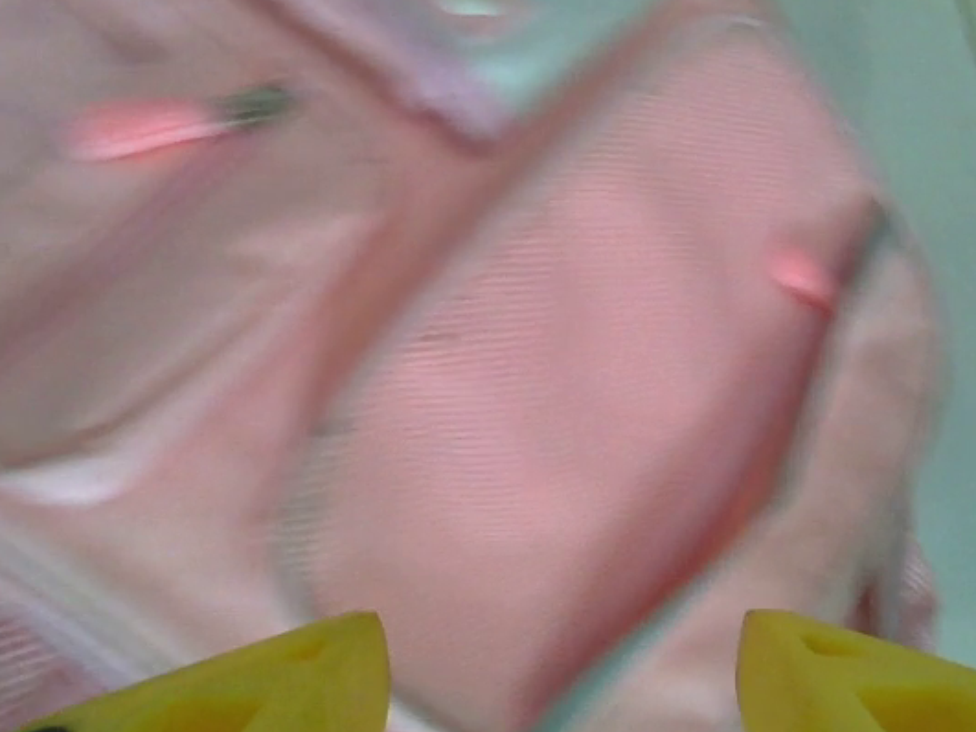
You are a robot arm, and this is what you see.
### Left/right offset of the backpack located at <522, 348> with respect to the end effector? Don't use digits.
left: one centimetre

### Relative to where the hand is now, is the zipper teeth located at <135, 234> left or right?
left

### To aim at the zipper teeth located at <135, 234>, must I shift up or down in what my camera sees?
up

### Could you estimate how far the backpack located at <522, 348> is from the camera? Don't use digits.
twenty-one centimetres

